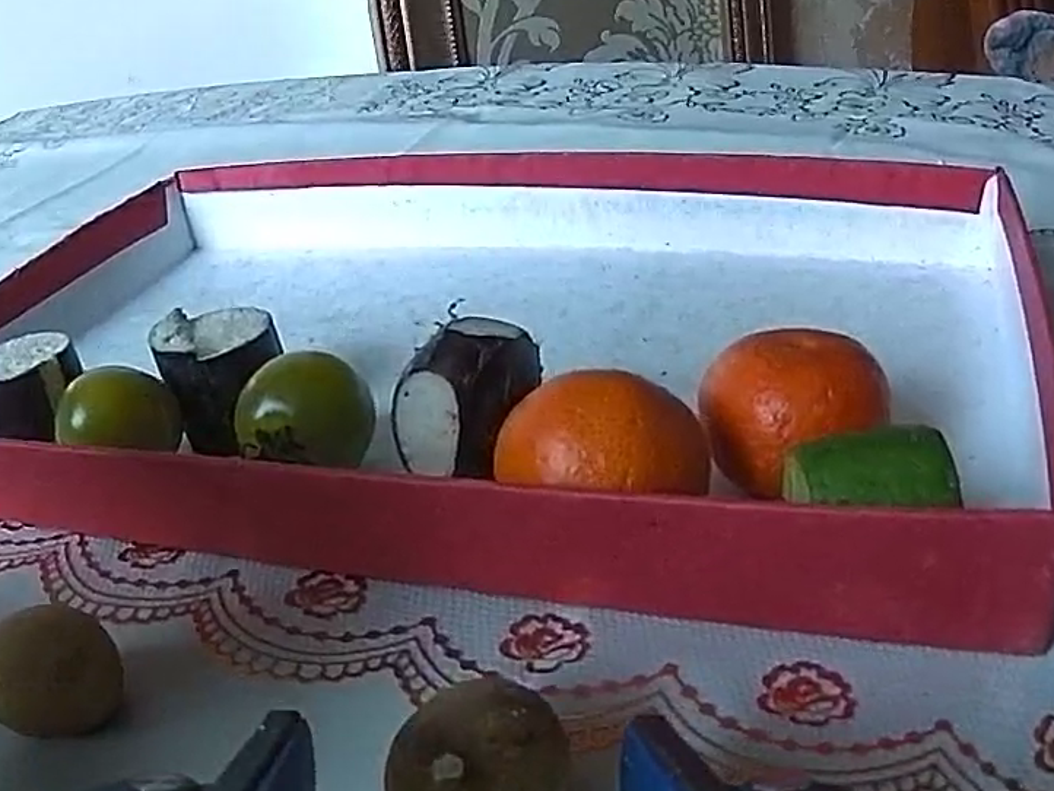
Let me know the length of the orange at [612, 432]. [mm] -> 39 mm
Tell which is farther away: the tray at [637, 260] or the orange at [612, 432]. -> the tray
